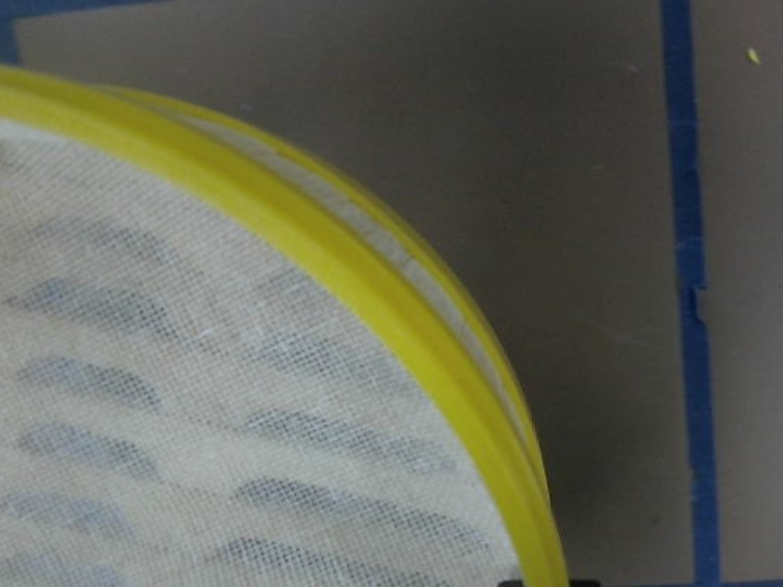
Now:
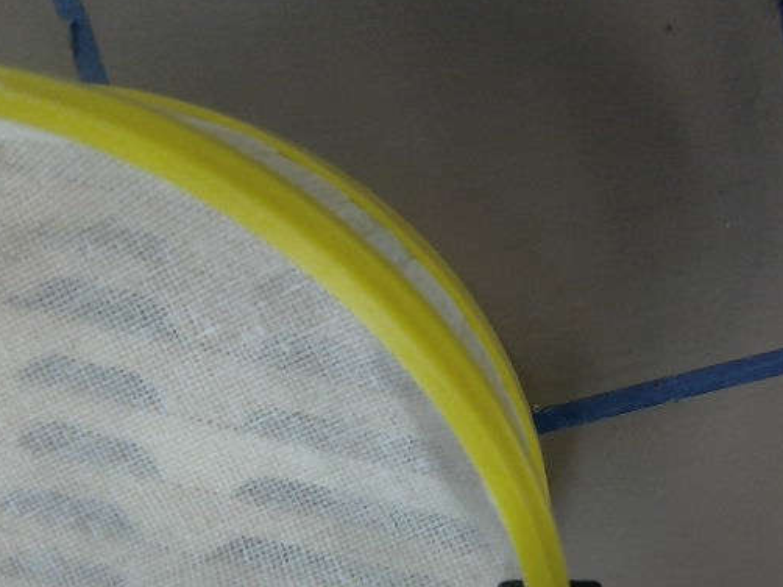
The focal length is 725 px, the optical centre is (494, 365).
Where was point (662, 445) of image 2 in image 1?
out of view
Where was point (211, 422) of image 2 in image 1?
moved
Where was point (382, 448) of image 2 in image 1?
moved
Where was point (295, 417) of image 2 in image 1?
moved
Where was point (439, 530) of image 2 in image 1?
moved
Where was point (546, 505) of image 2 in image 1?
moved
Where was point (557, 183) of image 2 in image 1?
out of view
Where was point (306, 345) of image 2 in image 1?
moved
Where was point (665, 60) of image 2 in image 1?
out of view
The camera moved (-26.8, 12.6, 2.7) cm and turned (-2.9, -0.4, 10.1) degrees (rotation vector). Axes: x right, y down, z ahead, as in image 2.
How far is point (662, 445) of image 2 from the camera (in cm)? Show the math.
Same point in image 1: out of view, so can't triangulate
Depth by eye ≈ 28.3 cm
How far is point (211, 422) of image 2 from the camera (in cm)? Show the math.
Same point in image 1: it moved, so can't triangulate
Depth by eye ≈ 15.6 cm
